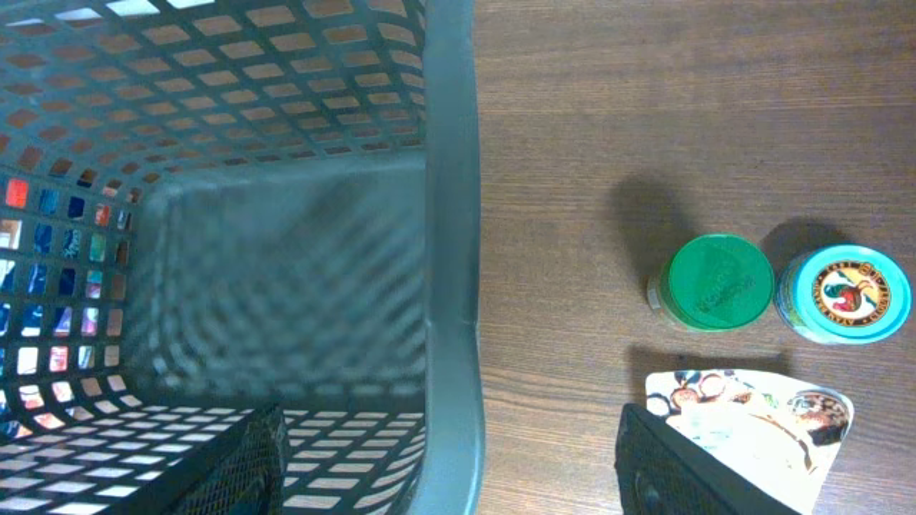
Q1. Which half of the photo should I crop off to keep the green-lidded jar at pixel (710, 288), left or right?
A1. left

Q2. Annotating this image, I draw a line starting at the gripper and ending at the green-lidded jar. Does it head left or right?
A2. right

